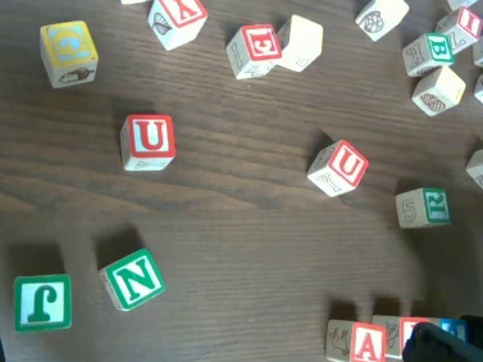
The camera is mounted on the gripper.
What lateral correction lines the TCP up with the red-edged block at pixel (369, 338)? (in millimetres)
123 millimetres right.

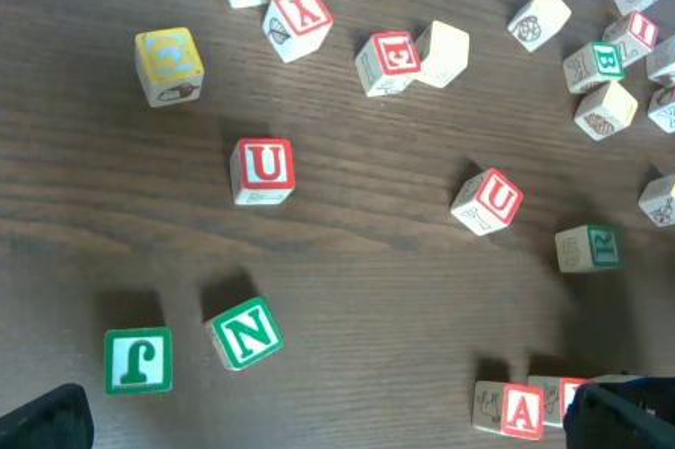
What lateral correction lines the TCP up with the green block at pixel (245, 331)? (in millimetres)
39 millimetres left.

